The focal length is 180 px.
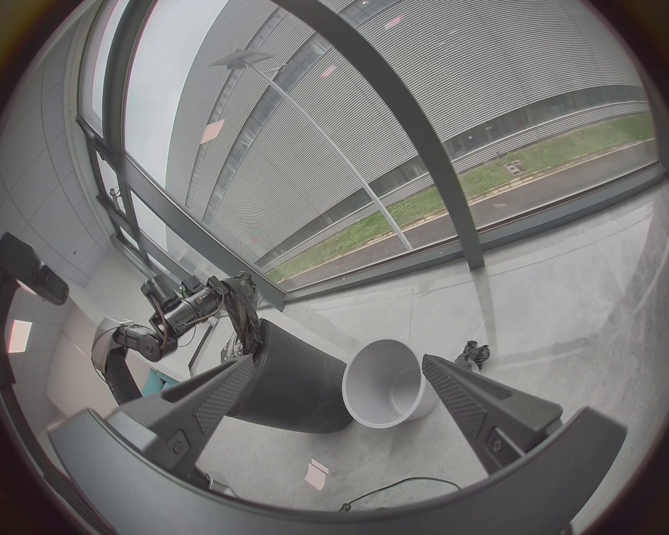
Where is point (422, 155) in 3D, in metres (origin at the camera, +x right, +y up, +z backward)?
(0.242, 0.303, -0.410)

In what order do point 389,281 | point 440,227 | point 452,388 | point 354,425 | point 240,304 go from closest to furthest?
point 452,388 → point 240,304 → point 354,425 → point 440,227 → point 389,281

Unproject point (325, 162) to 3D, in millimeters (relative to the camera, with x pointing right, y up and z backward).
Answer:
(-29, 379, -599)

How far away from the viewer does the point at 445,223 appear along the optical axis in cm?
67.4

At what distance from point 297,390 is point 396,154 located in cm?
77.8

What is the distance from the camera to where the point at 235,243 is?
1.142 meters

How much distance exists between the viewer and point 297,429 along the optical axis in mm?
448

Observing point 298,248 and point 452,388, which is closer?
point 452,388

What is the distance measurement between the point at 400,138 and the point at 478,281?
0.595 metres

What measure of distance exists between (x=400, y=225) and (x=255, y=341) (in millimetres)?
702

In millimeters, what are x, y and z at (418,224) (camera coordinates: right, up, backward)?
(365, 180, -720)

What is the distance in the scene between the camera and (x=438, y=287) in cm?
70.6

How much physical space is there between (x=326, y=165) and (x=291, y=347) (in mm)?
627

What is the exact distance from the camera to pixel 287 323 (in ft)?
4.521

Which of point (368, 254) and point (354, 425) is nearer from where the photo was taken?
point (354, 425)

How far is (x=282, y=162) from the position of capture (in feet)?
2.078

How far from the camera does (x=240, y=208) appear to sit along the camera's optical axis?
34.59 inches

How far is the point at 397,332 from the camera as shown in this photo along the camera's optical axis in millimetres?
709

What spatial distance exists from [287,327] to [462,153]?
1447 mm

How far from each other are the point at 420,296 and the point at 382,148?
0.613 m

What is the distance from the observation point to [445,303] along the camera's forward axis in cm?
63.7

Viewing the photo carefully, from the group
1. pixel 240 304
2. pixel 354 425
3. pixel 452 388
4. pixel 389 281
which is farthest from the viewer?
pixel 389 281
